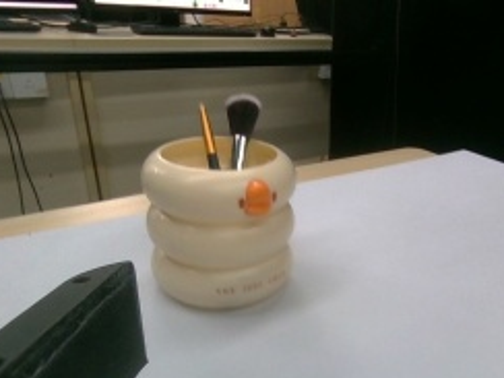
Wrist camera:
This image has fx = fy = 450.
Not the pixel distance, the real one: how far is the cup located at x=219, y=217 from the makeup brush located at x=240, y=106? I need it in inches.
3.8
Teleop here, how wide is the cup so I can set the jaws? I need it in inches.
3.8
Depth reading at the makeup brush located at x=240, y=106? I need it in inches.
12.6
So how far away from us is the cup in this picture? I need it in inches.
10.6
